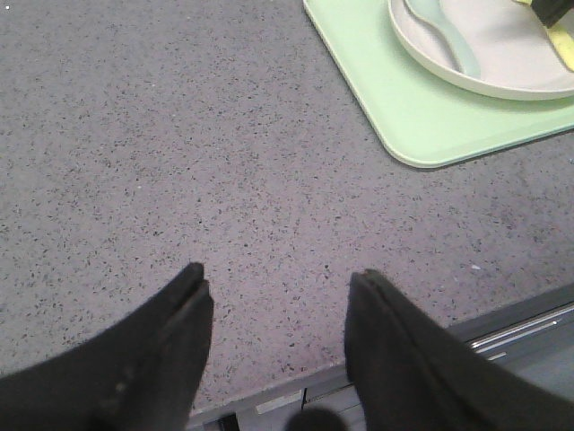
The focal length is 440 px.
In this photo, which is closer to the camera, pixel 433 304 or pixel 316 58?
pixel 433 304

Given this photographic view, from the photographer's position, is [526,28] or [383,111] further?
[526,28]

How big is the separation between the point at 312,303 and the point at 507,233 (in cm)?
15.3

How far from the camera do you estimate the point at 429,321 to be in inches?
3.57

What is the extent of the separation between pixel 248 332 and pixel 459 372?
0.746ft

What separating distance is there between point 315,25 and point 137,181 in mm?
242

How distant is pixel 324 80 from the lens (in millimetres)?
414

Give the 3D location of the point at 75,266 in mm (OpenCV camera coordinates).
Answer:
(-150, 50, 313)

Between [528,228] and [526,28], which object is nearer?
[528,228]

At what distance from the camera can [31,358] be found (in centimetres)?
27.8

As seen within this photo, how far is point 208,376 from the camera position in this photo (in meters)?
0.27

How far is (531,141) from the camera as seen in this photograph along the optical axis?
37.4 centimetres

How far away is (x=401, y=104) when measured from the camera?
39.4 centimetres

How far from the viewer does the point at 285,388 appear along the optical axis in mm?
273

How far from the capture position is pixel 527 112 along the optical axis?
387mm

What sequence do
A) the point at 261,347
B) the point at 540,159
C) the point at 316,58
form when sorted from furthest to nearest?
the point at 316,58 → the point at 540,159 → the point at 261,347

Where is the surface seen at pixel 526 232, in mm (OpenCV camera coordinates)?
(176, 27, 326)

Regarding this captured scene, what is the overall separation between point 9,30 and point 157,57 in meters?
0.17

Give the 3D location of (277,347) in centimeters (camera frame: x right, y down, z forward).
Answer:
(-0.6, 9.7, 28.0)

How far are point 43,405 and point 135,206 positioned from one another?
11.53 inches

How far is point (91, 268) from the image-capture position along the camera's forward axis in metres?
0.31

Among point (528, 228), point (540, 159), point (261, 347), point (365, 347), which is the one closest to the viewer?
point (365, 347)

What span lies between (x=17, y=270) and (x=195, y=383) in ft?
0.87
